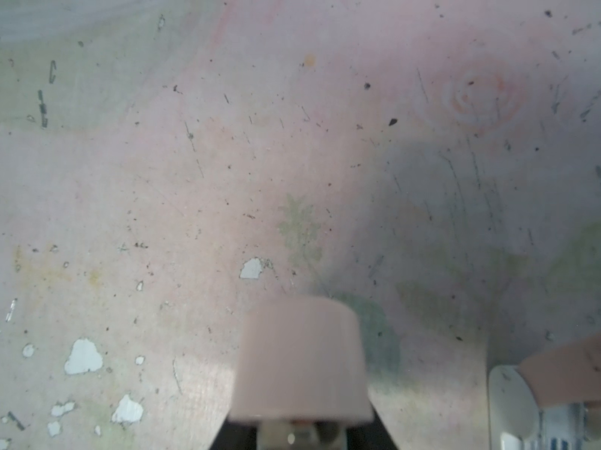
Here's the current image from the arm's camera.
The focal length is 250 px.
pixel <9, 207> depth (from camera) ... 5 inches
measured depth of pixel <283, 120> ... 5 inches
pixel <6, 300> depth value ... 5 inches
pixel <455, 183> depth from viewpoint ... 5 inches
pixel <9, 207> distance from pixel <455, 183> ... 9 inches
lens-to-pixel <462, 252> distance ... 5 inches
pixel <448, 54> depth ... 5 inches
